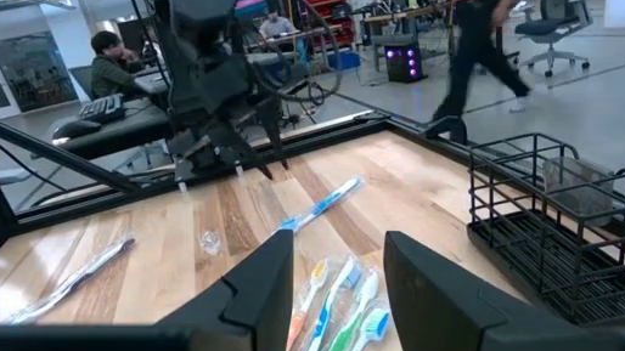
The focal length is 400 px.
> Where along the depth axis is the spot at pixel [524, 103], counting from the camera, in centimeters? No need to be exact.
339 cm
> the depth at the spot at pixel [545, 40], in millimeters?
3957 mm
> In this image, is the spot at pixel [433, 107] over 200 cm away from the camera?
Yes
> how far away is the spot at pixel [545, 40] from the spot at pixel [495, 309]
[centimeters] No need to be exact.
471 cm
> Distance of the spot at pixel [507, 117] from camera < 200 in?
Yes
